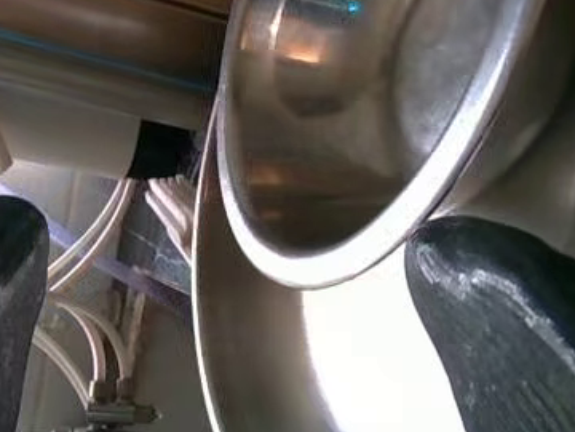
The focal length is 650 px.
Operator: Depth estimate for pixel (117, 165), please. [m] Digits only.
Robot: 0.396
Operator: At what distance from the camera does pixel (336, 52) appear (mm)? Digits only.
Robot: 171
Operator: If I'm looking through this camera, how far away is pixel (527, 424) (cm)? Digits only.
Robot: 7.5
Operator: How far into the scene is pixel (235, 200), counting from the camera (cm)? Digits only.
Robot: 15.9
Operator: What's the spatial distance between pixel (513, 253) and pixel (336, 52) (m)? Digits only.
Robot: 0.103
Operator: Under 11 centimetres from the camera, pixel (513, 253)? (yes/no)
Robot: Yes
